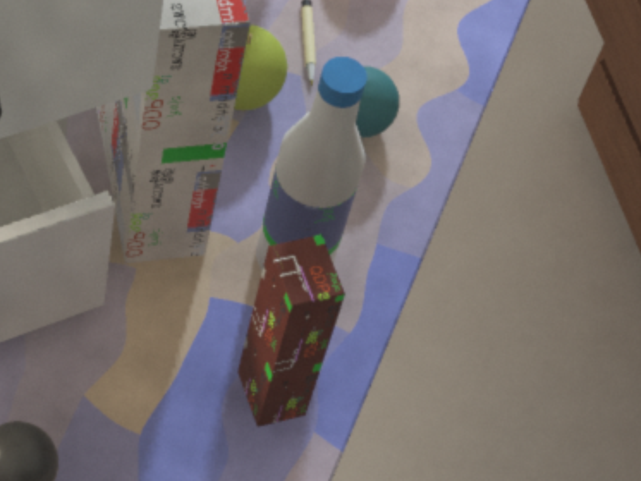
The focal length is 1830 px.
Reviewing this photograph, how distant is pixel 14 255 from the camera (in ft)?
3.969

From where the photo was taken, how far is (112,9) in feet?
3.215

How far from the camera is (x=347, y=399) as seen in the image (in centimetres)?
134.1

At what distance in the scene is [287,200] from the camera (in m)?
1.292

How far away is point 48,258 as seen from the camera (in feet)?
4.056

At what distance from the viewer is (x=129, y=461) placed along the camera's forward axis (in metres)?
1.288
